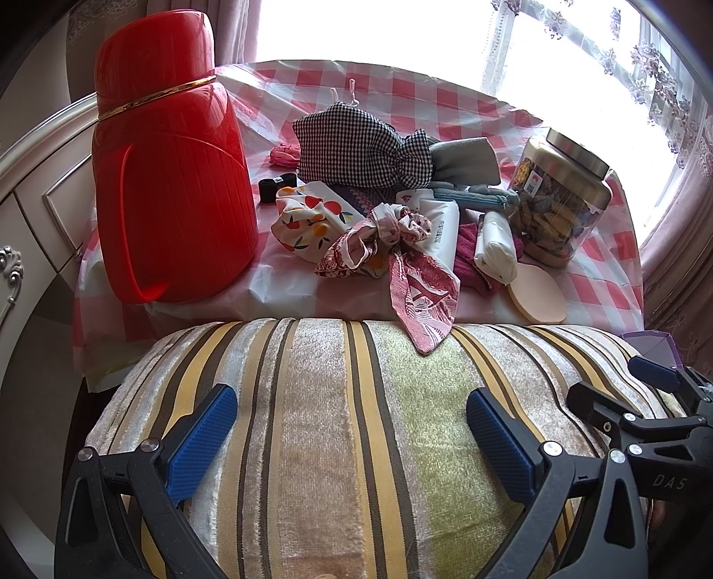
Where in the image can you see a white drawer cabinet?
[26,234]

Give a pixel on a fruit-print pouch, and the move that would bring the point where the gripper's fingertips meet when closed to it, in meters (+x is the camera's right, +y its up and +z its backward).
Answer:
[307, 218], offset (-0.035, 0.106, -0.080)

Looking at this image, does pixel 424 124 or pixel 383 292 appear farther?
pixel 424 124

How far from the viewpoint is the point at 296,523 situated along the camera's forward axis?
0.219 feet

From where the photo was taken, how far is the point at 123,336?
217mm

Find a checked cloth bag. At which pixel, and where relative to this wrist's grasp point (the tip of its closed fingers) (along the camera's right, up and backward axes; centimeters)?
(356, 146), offset (0.6, 19.9, -11.6)

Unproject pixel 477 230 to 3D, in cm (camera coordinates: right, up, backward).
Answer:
(13.8, 8.4, -27.1)

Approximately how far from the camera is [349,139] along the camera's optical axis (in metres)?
0.244

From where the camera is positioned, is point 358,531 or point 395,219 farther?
point 395,219

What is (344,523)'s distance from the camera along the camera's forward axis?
0.068 m

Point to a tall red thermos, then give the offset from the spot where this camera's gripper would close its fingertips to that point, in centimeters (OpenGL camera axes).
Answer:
(169, 178), offset (-11.0, 11.3, 0.5)

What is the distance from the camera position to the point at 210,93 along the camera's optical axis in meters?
0.127

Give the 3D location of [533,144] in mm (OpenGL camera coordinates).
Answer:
(225, 201, -238)

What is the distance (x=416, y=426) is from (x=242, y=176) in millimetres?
200

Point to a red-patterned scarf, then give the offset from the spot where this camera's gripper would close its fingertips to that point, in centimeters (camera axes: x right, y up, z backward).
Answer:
(392, 249), offset (3.4, 8.3, -9.3)

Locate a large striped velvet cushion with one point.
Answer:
[356, 436]

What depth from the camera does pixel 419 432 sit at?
3.92 inches

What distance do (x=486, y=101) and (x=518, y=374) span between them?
726mm

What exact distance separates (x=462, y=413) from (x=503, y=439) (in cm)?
3.1

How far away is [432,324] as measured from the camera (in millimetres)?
167

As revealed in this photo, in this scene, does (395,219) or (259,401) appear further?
(395,219)

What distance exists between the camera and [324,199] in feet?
0.819

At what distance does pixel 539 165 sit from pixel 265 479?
37.2 centimetres
